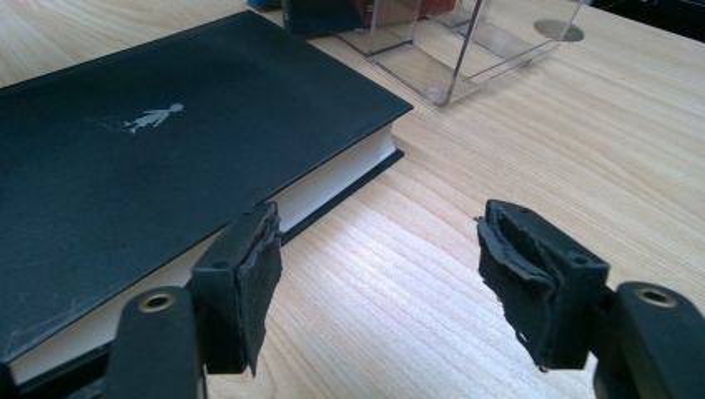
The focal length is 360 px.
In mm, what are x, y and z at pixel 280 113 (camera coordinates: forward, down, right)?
(179, -42, -35)

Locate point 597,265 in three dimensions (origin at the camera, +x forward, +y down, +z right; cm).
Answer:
(6.6, 1.2, 4.6)

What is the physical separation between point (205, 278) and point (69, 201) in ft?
0.357

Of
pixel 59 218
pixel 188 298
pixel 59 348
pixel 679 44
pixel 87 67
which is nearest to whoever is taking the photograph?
pixel 188 298

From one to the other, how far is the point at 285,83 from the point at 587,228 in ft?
0.597

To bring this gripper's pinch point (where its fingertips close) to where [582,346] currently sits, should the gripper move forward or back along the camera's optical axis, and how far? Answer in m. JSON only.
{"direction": "back", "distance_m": 0.042}

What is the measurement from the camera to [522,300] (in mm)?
79

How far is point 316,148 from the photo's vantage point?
165 millimetres

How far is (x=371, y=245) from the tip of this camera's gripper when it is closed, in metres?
0.069

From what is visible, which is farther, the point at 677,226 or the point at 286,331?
the point at 677,226

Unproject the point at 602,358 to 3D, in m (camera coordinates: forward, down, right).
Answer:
(0.065, 0.029, 0.046)

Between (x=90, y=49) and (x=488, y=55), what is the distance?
12.37 inches

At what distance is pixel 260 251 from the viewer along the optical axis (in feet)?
0.254

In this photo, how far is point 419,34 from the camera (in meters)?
0.322

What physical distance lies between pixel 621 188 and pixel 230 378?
0.772ft

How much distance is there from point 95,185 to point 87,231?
0.023m

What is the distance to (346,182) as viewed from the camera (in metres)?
0.198

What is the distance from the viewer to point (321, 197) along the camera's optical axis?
0.616ft

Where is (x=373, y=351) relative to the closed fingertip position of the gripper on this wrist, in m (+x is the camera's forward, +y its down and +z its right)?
(0.035, 0.056, 0.000)

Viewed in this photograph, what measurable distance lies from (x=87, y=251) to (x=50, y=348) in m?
0.031

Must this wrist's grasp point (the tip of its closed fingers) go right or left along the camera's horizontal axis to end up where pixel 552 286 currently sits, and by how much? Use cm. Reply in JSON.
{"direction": "right", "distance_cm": 3.0}

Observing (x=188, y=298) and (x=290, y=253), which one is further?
(x=290, y=253)

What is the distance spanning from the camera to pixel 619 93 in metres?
0.283

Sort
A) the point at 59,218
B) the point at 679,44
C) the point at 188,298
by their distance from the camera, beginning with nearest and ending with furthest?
the point at 188,298, the point at 59,218, the point at 679,44

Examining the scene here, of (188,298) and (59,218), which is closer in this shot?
(188,298)

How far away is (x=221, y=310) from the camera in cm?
6.7

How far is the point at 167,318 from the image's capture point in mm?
60
